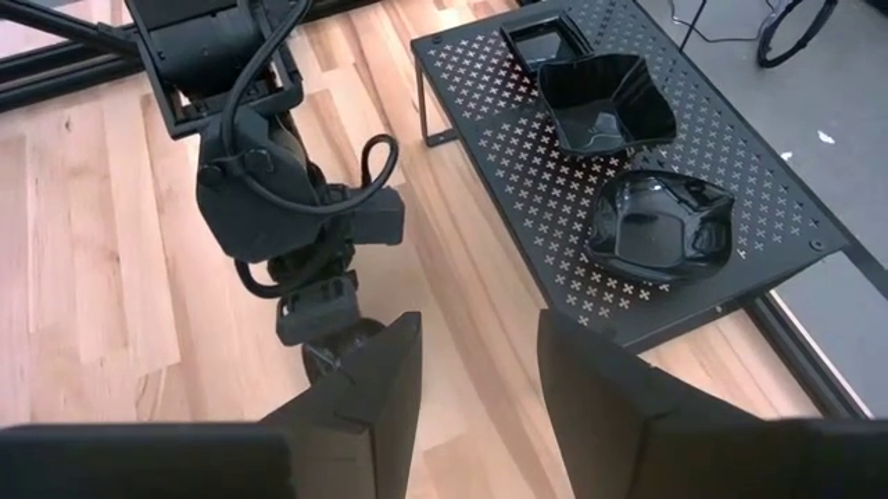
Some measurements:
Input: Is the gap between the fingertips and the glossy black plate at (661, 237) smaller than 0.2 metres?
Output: nope
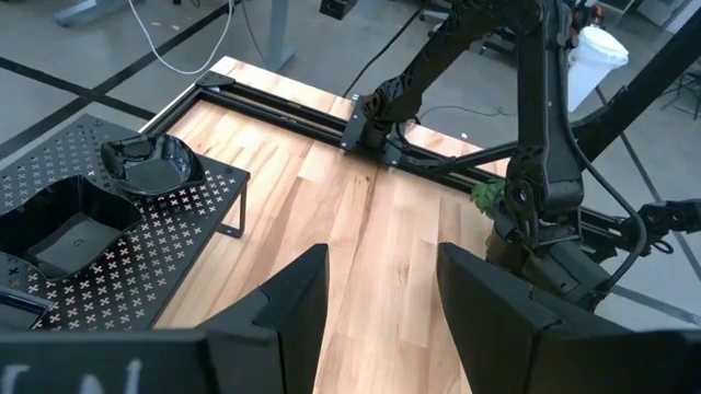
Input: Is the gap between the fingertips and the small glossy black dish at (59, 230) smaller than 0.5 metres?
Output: yep
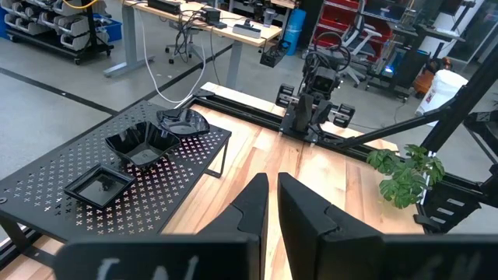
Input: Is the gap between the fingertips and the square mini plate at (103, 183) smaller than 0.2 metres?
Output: nope
